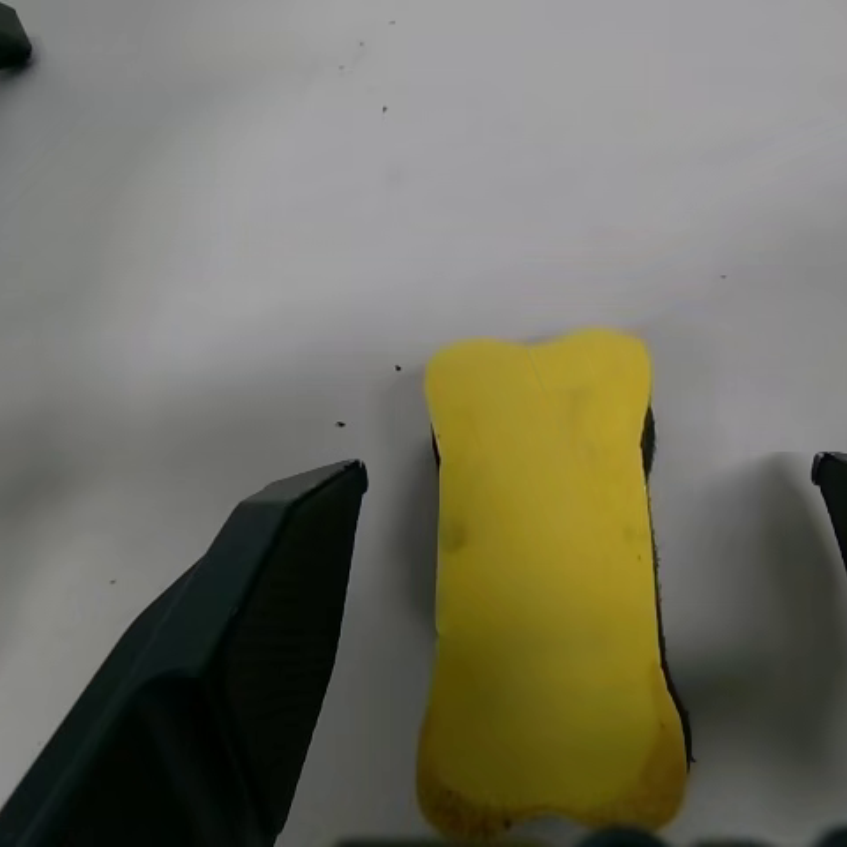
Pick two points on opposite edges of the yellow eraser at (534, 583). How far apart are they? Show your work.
True size ≈ 2.9 cm
Opposite edges: (436, 589), (656, 577)
Size in the image = √((656 − 436)² + (589 − 577)²) = 220 px
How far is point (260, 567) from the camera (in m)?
0.067
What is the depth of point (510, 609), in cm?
8.7
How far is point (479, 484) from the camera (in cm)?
9.6
